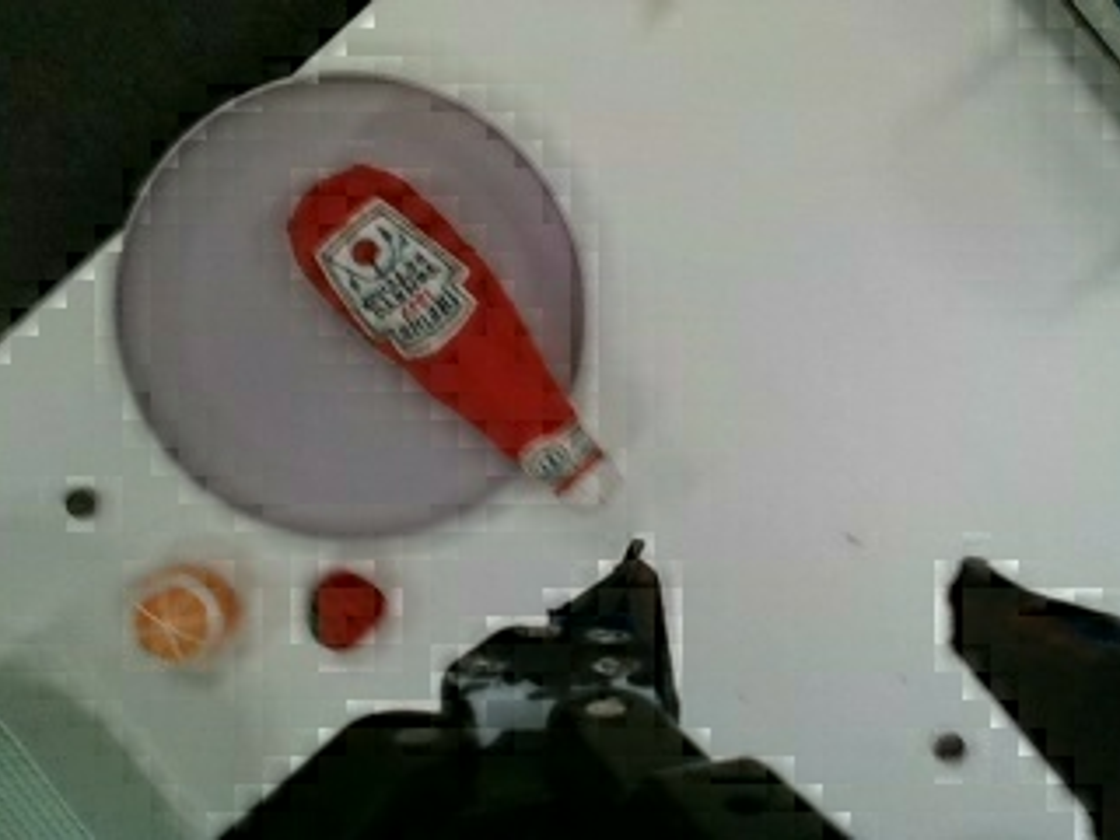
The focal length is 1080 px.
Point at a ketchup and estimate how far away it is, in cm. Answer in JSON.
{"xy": [446, 334], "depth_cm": 52.9}
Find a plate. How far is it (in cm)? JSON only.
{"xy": [229, 404], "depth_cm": 56.4}
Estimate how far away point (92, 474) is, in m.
0.568
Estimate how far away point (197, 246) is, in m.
0.557
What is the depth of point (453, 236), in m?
0.544
